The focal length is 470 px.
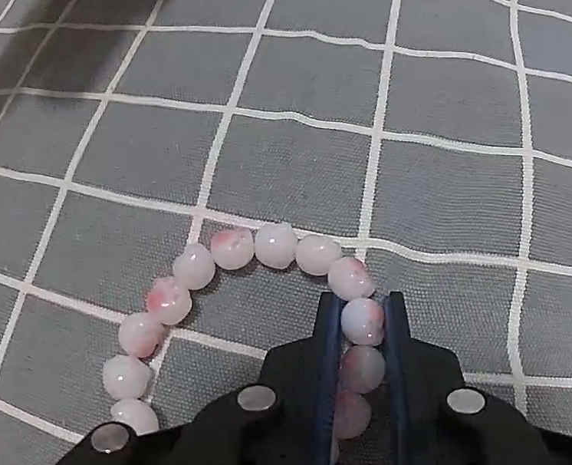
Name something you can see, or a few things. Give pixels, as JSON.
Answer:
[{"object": "pink-and-white bead bracelet", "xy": [231, 248]}]

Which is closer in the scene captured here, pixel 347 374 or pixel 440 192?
pixel 347 374

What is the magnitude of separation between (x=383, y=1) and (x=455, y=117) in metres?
0.060

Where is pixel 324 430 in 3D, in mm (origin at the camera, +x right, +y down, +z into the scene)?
(5, 32, 72)

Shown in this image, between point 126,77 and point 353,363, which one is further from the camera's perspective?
point 126,77

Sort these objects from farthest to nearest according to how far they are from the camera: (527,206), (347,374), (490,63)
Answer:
(490,63), (527,206), (347,374)

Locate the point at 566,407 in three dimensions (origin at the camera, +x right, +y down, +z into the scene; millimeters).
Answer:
(71, 48, 102)

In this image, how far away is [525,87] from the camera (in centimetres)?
14.5

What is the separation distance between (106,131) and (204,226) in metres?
0.054

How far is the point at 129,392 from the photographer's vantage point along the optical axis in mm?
115

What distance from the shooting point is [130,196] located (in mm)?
144

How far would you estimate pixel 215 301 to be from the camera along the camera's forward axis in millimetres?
127

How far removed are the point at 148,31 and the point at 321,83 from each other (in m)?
0.077

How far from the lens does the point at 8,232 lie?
0.467ft

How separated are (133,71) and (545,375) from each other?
0.169 meters

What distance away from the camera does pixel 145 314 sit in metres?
0.123

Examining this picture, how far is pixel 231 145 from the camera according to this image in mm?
147

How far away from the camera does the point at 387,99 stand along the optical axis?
14.9 centimetres
